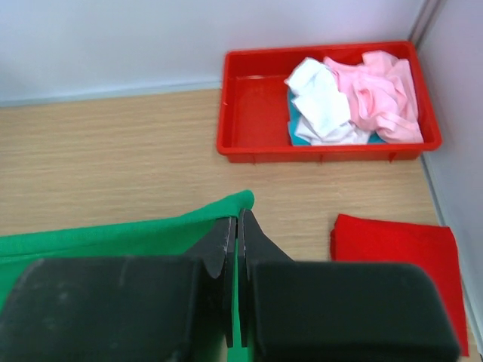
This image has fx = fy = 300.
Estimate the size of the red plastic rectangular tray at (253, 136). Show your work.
Actual size ≈ 43.1 cm
Edge pixels: (220, 110), (429, 99)
Apparent size = √((429 - 220)² + (110 - 99)²) = 209 px
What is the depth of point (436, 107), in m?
0.614
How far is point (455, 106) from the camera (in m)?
0.555
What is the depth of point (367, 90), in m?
0.579
